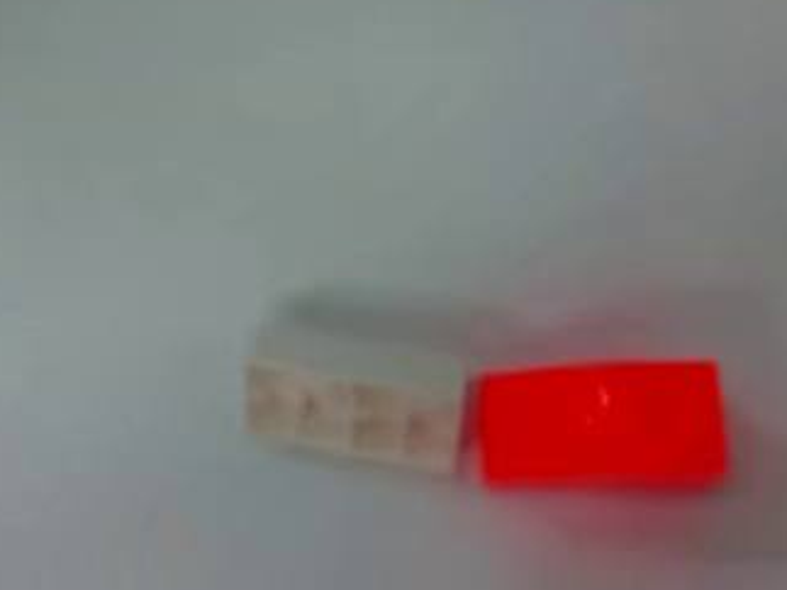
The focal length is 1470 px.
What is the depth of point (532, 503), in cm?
22.2
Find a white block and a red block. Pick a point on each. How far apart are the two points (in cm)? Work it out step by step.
White block: at (327, 393), depth ≈ 22.2 cm
Red block: at (593, 420), depth ≈ 20.8 cm
Difference across the image ≈ 3.6 cm
Depth difference = 22.2 - 20.8 = 1.4 cm
Straight-line distance = √(difference across the image² + depth difference²) = √(3.6² + 1.4²) = 3.9 cm
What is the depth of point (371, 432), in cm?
22.2
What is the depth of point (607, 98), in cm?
24.0
